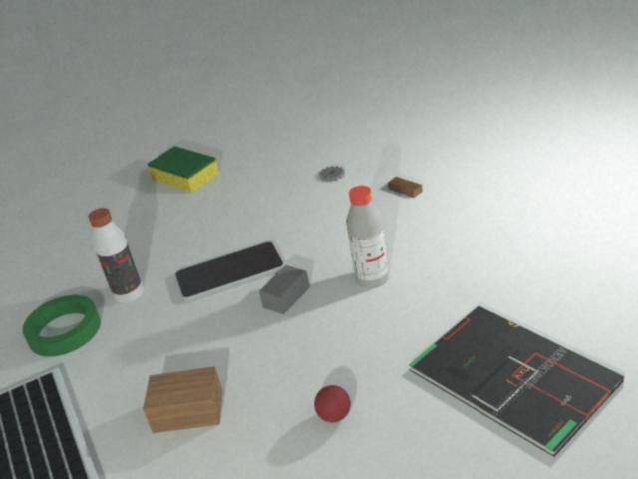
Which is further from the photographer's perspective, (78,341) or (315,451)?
(78,341)

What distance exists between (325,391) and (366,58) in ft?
3.493

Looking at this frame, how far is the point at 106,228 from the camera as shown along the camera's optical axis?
1.076 m

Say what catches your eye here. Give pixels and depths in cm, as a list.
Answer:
- book (517, 378): 89.3 cm

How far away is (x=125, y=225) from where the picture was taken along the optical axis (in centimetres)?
132.0

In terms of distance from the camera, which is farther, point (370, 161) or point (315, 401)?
point (370, 161)

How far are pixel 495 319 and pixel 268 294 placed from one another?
305 mm

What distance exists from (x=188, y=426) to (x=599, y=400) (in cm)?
47.2

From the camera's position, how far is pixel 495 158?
51.89 inches

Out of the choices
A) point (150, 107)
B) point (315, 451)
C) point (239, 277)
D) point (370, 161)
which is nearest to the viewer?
point (315, 451)

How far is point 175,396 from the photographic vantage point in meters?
0.904

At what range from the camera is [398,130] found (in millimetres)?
1453

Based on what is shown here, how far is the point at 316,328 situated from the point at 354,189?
0.193m

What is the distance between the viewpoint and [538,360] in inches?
35.88

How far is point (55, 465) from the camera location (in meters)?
0.880

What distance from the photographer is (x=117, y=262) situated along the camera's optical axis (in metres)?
1.099

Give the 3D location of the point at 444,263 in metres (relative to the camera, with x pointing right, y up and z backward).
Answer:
(0.180, -0.035, -1.102)

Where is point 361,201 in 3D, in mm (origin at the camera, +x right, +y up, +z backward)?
(56, 50, -1008)
